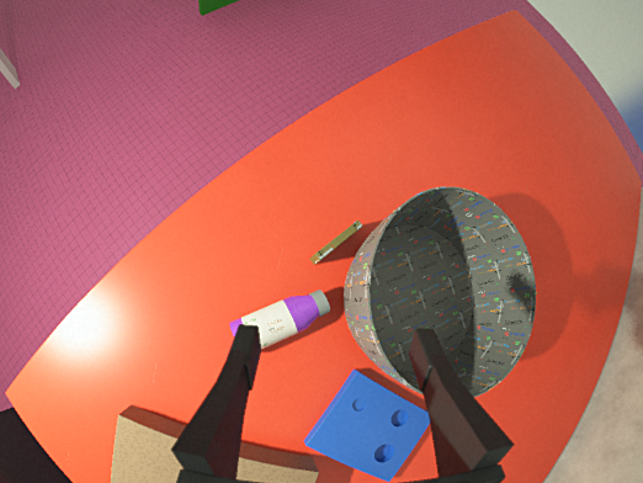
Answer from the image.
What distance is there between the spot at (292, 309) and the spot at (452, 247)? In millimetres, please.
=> 259 millimeters
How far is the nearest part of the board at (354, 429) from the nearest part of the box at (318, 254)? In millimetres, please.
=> 145 millimeters
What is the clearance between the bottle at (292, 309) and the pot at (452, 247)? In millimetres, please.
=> 19 millimeters
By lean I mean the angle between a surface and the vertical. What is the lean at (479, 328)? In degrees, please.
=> 10°
